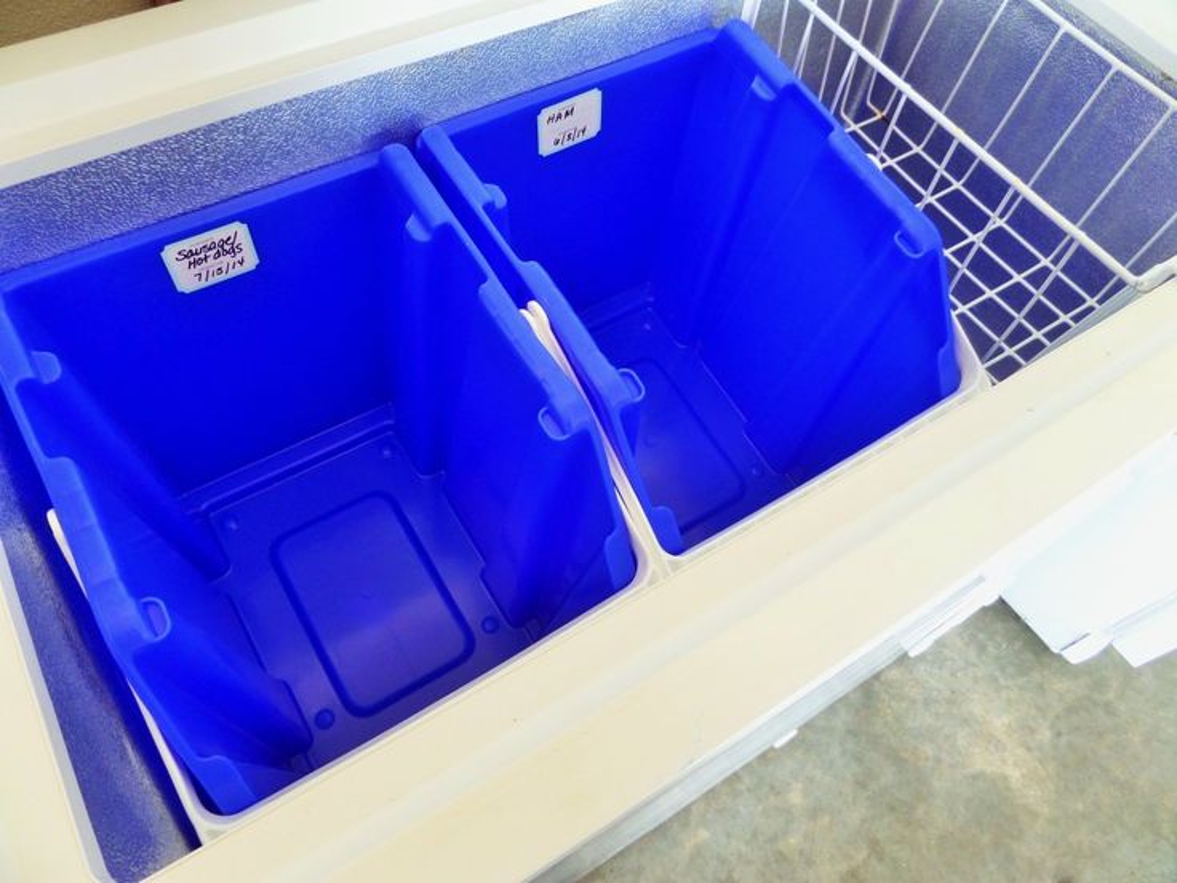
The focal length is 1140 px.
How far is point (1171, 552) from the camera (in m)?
1.00
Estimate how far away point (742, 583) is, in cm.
65.4
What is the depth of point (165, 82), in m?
0.76
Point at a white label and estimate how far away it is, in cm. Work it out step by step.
Position in the image: (210, 256)
Endpoints: (168, 271), (251, 243)
Apparent size = sqrt((251 - 168)^2 + (271 - 243)^2) = 88 px
Physical size ≈ 6.5 cm
Depth = focal length * physical size / apparent size = 1140 * 6.5 / 88 = 84.2 cm
